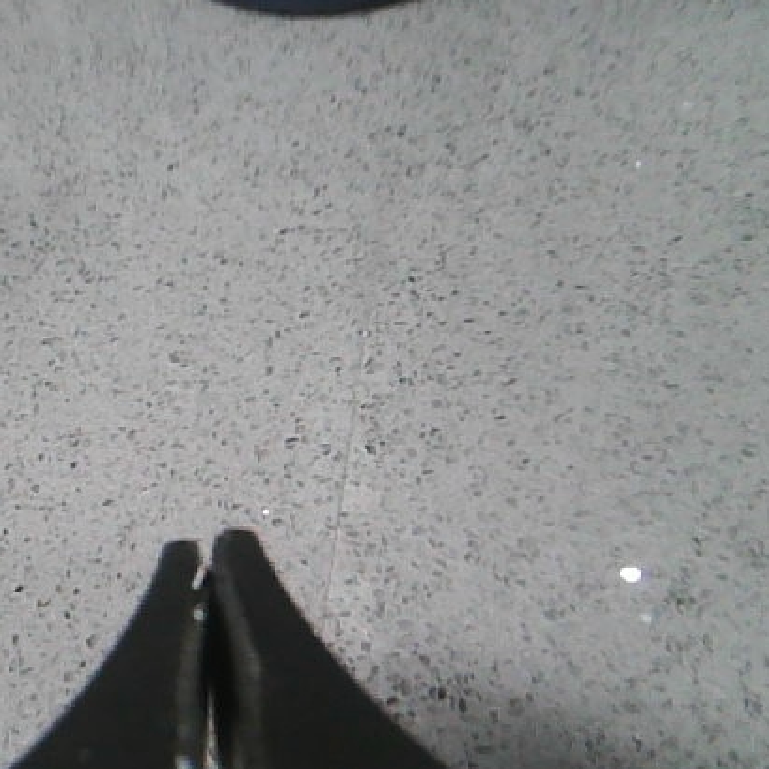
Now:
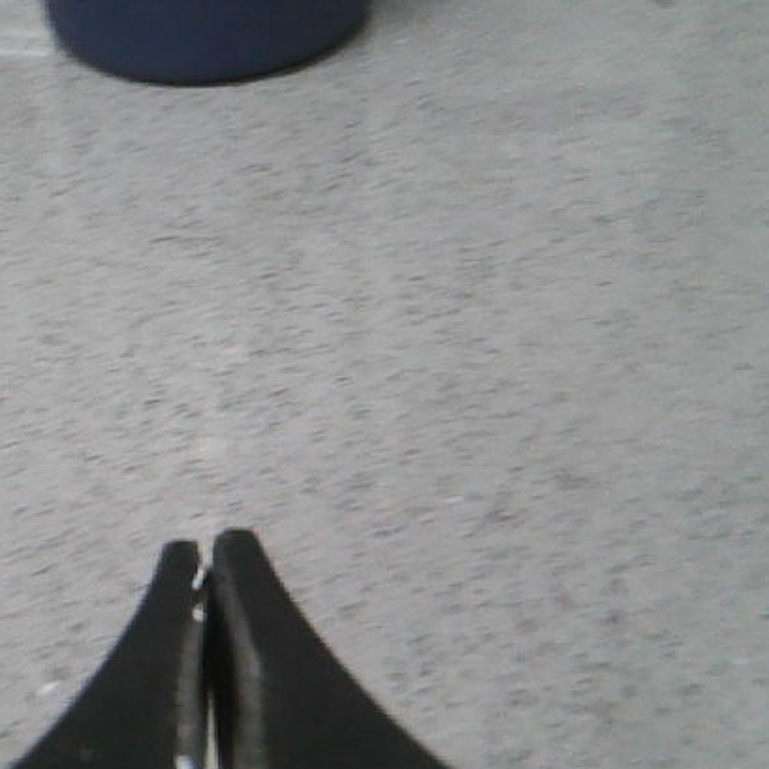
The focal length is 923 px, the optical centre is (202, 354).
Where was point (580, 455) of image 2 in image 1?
[764, 524]
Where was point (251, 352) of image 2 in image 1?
[395, 379]
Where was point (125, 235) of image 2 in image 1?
[250, 223]
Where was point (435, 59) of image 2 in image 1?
out of view
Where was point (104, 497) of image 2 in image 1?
hidden
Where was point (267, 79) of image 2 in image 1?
[401, 6]
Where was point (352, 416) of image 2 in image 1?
[510, 465]
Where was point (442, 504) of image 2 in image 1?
[611, 580]
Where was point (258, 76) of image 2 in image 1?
[390, 0]
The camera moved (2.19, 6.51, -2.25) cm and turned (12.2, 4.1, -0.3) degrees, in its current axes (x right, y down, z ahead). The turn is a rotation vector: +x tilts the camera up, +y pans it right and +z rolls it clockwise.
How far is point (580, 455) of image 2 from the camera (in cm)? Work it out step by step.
Same point in image 1: (764, 524)
Lens distortion: small
Without the rotation = (764, 524) rotated by (-12.2, -4.1, 0.3) degrees = (708, 730)
Parallax in y = 730 - 455 = 275 px
Pixels from centre = 730 - 354 = 376 px
Depth = (focal length · move down - pixels from centre · move ahead) / parallax = (923 · 6.51 - 376 · (-2.25)) / 275 = (6008.73 - (-846)) / 275 = 6854.73 / 275 = 24.9 cm
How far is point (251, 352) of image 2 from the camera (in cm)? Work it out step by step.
Same point in image 1: (395, 379)
Lens distortion: small
Without the rotation = (395, 379) rotated by (-12.2, -4.1, 0.3) degrees = (331, 579)
Parallax in y = 579 - 352 = 227 px
Pixels from centre = 579 - 354 = 225 px
Depth = (focal length · move down - pixels from centre · move ahead) / parallax = (923 · 6.51 - 225 · (-2.25)) / 227 = (6008.73 - (-506.25)) / 227 = 6514.98 / 227 = 28.7 cm
